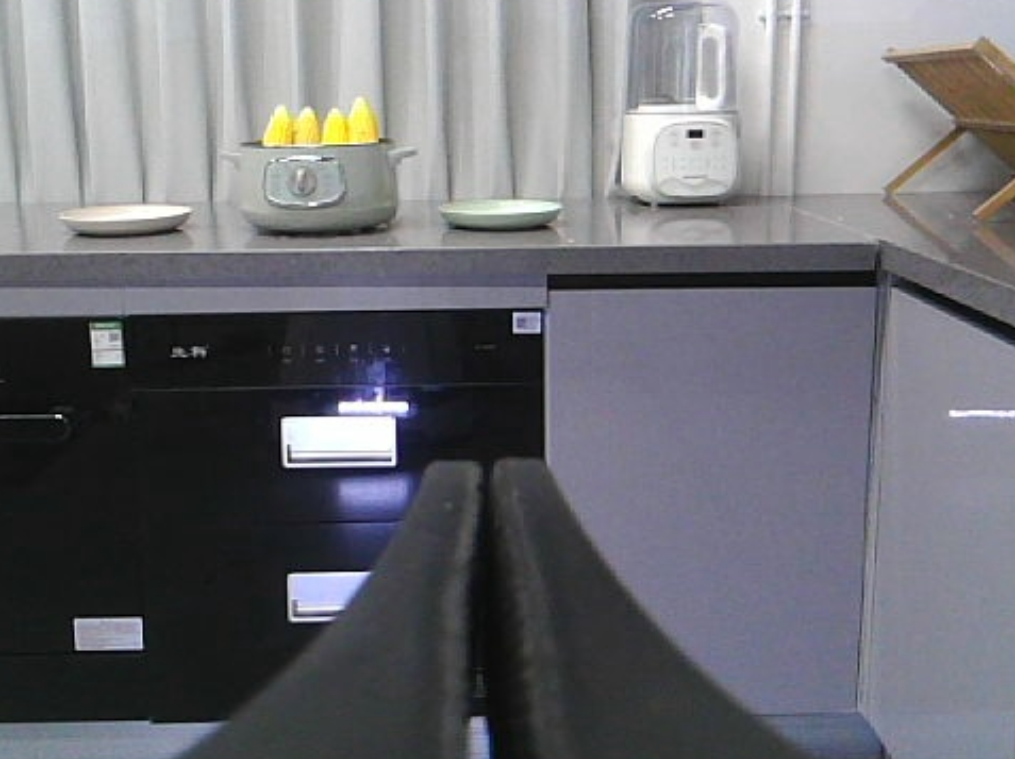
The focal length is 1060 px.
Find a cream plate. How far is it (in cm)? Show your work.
Position in the image: (477, 213)
Edge pixels: (443, 214), (556, 214)
Size in pixels = 556 − 443 = 113 px
Real size ≈ 17.4 cm
Distance = focal length × real size / size in pixels = 1060 × 17.4 / 113 = 163.2 cm
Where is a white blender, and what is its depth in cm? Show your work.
Position in the image: (681, 128)
Edge pixels: (678, 3), (678, 203)
Size in pixels = 203 − 3 = 200 px
Real size ≈ 35.7 cm
Distance = focal length × real size / size in pixels = 1060 × 35.7 / 200 = 189.2 cm
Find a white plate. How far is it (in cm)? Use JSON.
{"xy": [109, 222], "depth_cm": 157.5}
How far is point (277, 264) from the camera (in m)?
1.47
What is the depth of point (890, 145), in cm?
208.1
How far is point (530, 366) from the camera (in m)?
1.50
